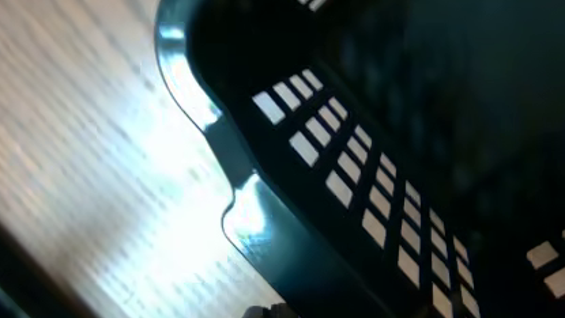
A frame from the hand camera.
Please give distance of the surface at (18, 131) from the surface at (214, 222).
9.9 cm.
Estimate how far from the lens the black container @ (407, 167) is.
15.8 cm.
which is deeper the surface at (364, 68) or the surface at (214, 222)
The surface at (214, 222).
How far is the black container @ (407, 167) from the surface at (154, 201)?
10.6 cm.
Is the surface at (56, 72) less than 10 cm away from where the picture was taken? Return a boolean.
False
